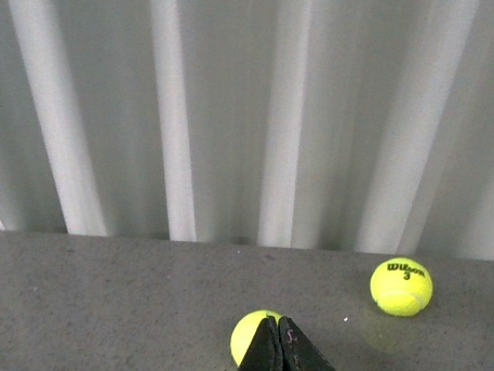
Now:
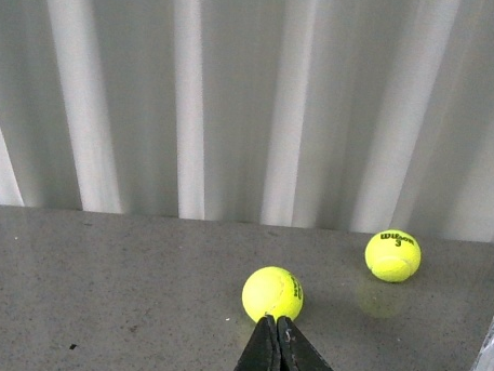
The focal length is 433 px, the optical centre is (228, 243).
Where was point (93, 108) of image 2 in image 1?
[69, 128]
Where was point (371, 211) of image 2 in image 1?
[378, 230]
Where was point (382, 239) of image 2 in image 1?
[389, 270]
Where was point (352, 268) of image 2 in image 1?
[356, 299]
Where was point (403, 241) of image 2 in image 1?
[413, 273]
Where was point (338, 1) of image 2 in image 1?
[338, 4]
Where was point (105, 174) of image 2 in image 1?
[87, 196]
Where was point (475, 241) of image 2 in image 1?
[493, 260]
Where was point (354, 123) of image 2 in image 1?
[357, 137]
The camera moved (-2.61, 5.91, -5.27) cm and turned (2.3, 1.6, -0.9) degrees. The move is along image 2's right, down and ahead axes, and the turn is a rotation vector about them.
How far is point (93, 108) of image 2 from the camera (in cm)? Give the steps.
Same point in image 1: (69, 128)
Lens distortion: small
Corrected for the turn = (69, 128) rotated by (-2.3, -1.6, 0.9) degrees = (58, 143)
Disparity in x = 58 - 93 = -35 px
Pixels from centre = 58 - 228 = -170 px
Depth = (focal length * move right - pixels from centre * move ahead) / disparity = (433 * (-2.61) - (-170) * (-5.27)) / (-35) = (-1130.13 - 895.9) / (-35) = -2026.03 / (-35) = 57.9 cm
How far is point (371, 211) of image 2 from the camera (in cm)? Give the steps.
Same point in image 1: (378, 230)
Lens distortion: small
Corrected for the turn = (378, 230) rotated by (-2.3, -1.6, 0.9) degrees = (365, 250)
Disparity in y = 250 - 211 = 39 px
Pixels from centre = 250 - 243 = 7 px
Depth = (focal length * move down - pixels from centre * move ahead) / disparity = (433 * 5.91 - 7 * (-5.27)) / 39 = (2559.03 - (-36.89)) / 39 = 2595.92 / 39 = 66.6 cm
